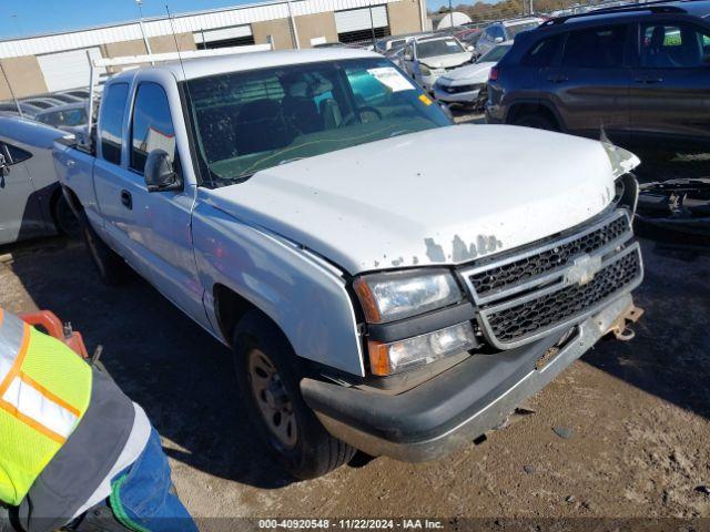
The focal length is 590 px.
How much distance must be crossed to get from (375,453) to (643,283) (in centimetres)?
291

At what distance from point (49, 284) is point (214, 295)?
3.84 m

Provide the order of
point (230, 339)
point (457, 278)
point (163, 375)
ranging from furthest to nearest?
1. point (163, 375)
2. point (230, 339)
3. point (457, 278)

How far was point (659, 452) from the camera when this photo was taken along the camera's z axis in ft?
8.77

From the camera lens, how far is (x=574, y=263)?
2.31m

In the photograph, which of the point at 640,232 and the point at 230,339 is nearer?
the point at 230,339

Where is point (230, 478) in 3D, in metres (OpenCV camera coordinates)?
(-0.62, 1.06, 2.94)

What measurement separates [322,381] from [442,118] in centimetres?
219

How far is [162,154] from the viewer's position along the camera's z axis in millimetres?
2965

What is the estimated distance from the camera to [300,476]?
8.83 feet

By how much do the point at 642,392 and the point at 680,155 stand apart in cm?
463

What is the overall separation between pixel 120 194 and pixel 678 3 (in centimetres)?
592

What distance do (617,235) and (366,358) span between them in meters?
1.32

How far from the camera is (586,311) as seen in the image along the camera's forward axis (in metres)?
2.41

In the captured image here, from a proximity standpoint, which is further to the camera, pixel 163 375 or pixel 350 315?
pixel 163 375

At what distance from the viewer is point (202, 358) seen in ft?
13.3

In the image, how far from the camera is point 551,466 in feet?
8.83

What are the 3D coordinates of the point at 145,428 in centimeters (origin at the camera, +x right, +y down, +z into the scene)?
(-70, 54, 197)

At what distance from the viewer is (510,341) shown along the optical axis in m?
2.21

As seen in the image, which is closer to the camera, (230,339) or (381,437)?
(381,437)

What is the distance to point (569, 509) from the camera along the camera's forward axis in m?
2.44

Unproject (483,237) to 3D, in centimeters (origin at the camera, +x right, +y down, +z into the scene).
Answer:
(47, -10, 216)

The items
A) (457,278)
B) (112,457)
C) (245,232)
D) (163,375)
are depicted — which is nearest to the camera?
(112,457)
